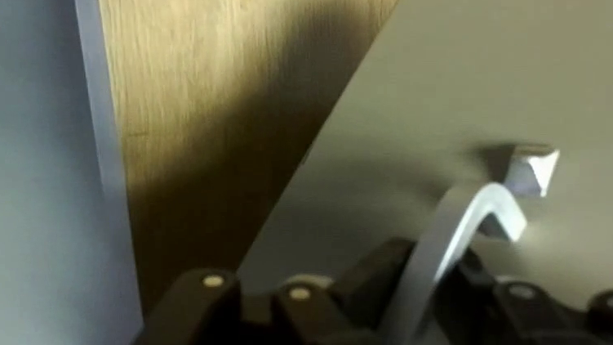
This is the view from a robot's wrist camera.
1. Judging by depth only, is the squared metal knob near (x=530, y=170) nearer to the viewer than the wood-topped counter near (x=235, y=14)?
yes
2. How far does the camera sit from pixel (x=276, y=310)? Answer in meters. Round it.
approximately 0.12 m
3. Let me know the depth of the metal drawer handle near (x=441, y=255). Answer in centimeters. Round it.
approximately 14 cm
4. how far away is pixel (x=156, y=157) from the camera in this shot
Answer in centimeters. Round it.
approximately 35 cm
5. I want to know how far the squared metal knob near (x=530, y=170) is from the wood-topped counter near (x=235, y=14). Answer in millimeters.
approximately 246 mm
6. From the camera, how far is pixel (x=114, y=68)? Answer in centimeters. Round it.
approximately 32 cm
